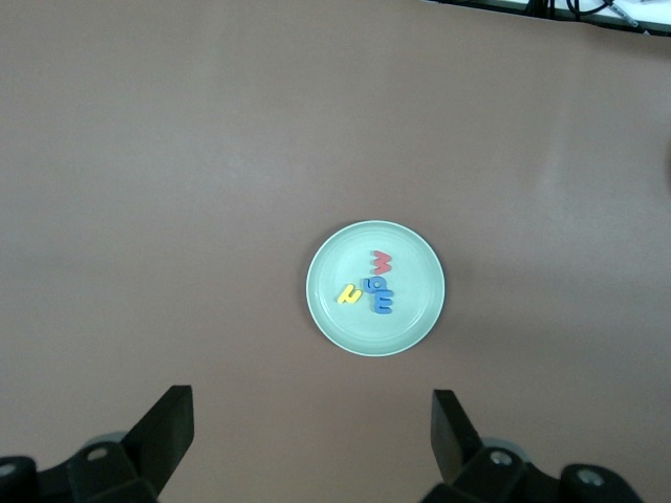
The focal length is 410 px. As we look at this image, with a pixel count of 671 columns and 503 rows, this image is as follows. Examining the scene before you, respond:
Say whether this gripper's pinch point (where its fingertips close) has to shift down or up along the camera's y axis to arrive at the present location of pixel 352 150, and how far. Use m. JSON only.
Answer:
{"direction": "up", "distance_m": 0.217}

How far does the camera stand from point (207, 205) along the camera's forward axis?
0.609 m

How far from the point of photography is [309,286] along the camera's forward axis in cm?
59.6

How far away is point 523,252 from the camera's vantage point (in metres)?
0.604

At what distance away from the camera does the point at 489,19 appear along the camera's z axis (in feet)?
1.889

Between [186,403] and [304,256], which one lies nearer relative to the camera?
[186,403]

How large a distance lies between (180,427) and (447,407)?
0.091 meters

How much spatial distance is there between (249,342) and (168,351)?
129 millimetres

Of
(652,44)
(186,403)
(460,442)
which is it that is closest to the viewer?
(460,442)

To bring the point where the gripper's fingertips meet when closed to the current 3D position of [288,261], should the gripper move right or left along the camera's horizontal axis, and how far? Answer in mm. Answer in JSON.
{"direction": "left", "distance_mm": 65}

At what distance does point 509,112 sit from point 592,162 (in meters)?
0.144

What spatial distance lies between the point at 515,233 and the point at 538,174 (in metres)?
0.092

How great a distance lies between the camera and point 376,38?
1.907ft

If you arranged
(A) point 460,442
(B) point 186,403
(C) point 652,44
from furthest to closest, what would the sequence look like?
(C) point 652,44 → (B) point 186,403 → (A) point 460,442

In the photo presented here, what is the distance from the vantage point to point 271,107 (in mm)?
593

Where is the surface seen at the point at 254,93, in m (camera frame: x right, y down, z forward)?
(-0.124, -0.237, 0.592)

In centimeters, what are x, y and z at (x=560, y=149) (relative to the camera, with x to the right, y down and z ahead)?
(32.4, -15.6, 58.9)

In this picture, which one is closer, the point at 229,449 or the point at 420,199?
the point at 420,199

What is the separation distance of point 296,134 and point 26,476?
0.551 metres

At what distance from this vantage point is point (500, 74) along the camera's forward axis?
22.91 inches

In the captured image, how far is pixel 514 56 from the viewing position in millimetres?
579

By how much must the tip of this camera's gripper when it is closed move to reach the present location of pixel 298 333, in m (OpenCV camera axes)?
(-0.052, 0.057, 0.460)

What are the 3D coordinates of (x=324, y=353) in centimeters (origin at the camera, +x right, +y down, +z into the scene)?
(-2.2, 15.1, 62.6)

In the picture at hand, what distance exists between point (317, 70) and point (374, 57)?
0.280 feet

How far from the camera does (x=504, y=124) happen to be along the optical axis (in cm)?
58.8

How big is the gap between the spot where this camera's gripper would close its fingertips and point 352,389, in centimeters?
48.9
